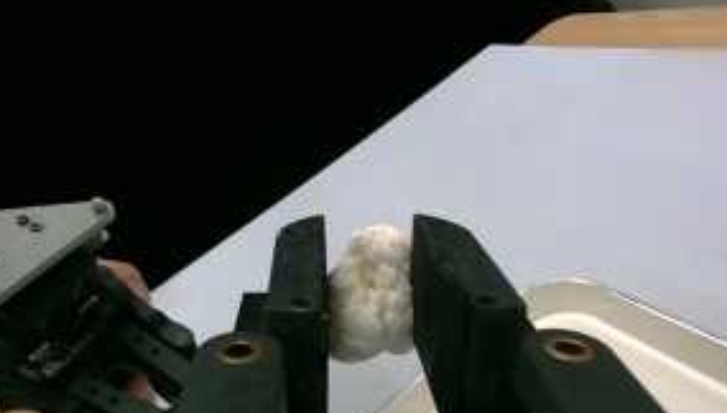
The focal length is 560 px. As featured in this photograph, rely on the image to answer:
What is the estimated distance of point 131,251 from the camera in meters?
1.135

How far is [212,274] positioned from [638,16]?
0.489 m

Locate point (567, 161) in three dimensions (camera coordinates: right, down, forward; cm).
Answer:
(14.0, -3.1, 39.7)

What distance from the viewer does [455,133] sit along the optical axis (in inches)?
20.20

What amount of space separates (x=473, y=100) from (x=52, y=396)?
449mm

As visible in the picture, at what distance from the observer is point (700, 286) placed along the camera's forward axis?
26.7cm

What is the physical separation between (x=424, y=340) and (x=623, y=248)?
255 mm

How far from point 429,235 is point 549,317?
0.219 m

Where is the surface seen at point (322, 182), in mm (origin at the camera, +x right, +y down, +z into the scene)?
(-43, -24, 567)

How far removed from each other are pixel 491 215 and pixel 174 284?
0.324 m

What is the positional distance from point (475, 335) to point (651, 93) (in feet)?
1.327

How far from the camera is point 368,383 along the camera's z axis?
31.3cm

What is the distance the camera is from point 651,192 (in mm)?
333

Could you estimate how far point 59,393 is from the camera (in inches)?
8.48

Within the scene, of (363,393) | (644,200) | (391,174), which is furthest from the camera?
(391,174)

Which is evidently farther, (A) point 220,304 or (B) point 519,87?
(B) point 519,87

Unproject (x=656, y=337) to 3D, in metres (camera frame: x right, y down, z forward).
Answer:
(0.126, 0.057, 0.247)

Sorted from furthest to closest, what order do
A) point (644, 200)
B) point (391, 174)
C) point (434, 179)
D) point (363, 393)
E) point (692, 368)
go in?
1. point (391, 174)
2. point (434, 179)
3. point (644, 200)
4. point (363, 393)
5. point (692, 368)

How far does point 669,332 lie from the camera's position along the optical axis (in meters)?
0.240

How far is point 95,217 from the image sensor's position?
20.5 cm

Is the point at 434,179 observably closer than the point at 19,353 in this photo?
No

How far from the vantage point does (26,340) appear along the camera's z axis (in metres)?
0.206

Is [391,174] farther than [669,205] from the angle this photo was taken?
Yes
